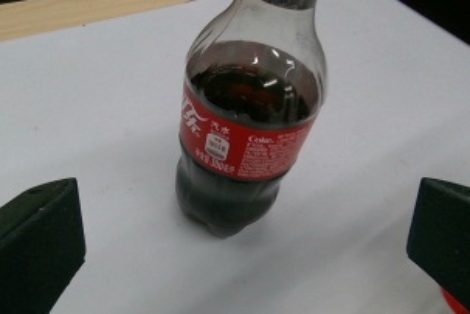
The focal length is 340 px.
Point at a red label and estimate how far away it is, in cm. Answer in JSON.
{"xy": [248, 154], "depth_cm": 14.3}
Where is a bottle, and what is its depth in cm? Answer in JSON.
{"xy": [256, 62], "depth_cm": 13.1}
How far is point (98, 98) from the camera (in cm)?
25.9
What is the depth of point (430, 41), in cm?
39.9
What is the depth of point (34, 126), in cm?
23.5
